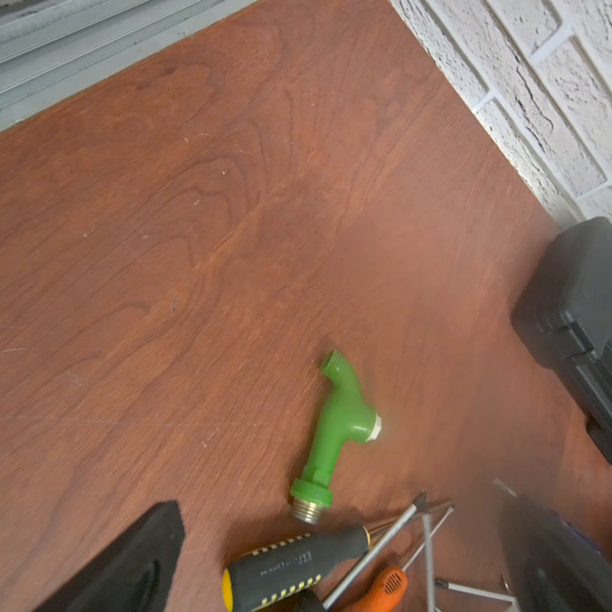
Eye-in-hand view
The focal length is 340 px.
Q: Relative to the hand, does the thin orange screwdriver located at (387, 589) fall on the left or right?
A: Right
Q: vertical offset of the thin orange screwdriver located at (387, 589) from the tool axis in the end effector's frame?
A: Down by 7.2 inches
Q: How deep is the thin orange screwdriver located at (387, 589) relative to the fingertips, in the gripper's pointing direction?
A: 2.7 inches
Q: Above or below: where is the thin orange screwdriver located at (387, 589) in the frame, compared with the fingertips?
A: Below
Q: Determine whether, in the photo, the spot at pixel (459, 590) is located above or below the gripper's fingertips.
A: Below
